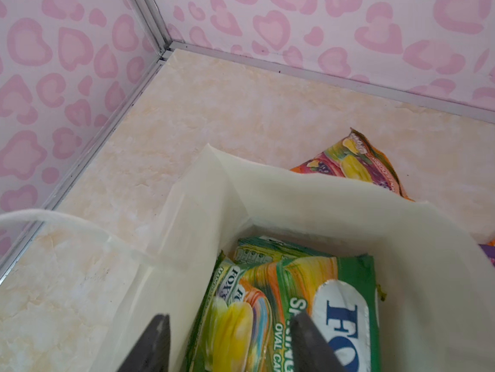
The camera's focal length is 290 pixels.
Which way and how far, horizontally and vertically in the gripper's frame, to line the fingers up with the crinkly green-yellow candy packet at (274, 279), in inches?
right: 1.3 / down: 3.1
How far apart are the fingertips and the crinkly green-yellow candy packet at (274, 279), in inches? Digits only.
5.0
